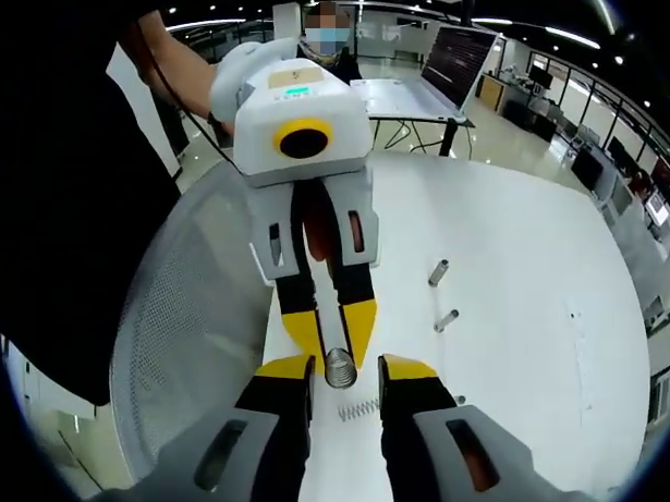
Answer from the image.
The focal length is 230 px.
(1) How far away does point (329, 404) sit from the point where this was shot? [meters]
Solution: Approximately 0.244 meters.
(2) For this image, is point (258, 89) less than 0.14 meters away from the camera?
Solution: Yep
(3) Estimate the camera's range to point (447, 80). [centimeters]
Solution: Close to 42.2 centimeters.
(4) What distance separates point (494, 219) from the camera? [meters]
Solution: It's roughly 0.422 meters from the lens.
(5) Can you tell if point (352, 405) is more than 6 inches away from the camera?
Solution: Yep
